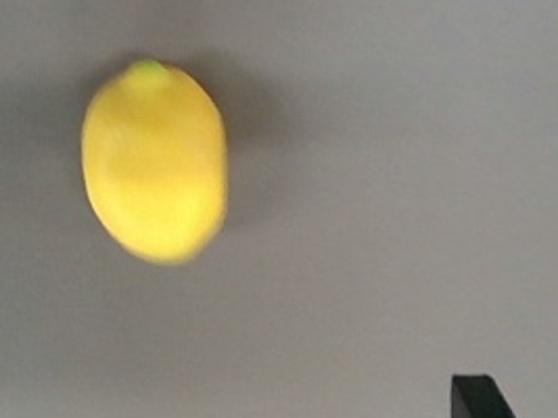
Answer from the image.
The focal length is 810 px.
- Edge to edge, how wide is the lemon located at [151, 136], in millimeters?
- approx. 60 mm
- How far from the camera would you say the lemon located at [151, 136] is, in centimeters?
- approx. 33.0 cm
